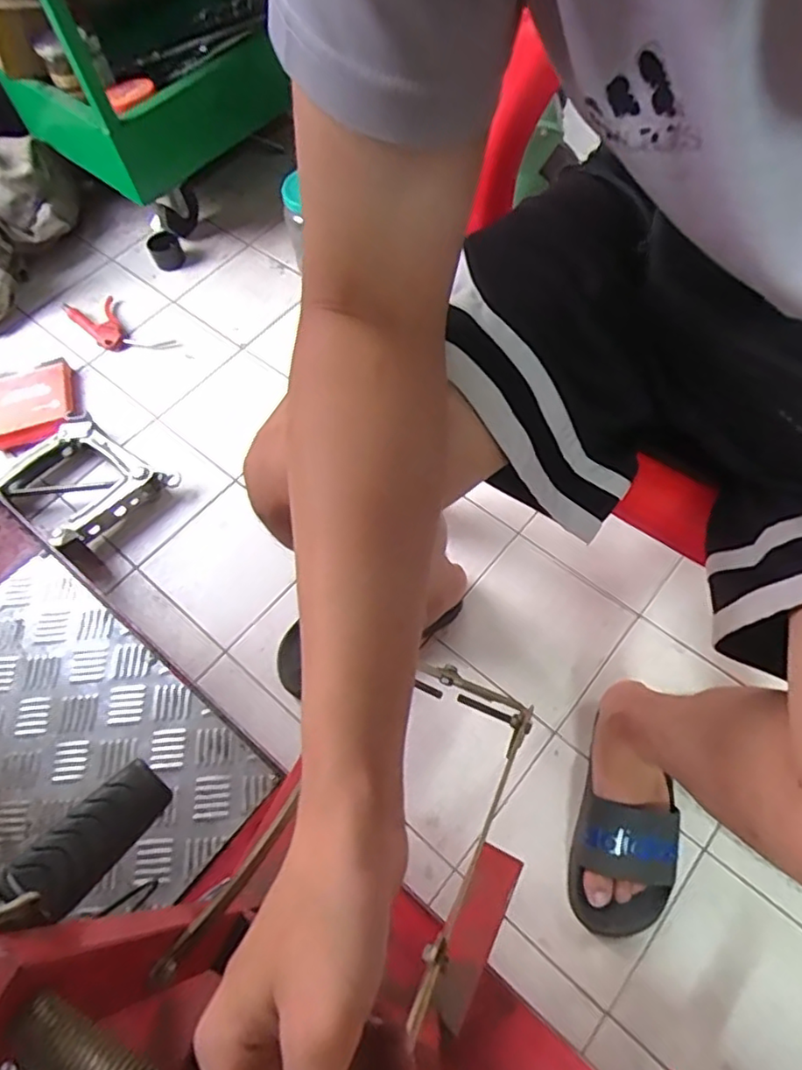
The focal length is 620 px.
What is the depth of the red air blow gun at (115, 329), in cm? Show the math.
Opposite edges: (63, 306), (182, 345)
Actual size ≈ 22.6 cm
Size in the image = √((182 − 63)² + (345 − 306)²) = 125 px
Depth = focal length × actual size / size in the image = 620 × 22.6 / 125 = 112.1 cm
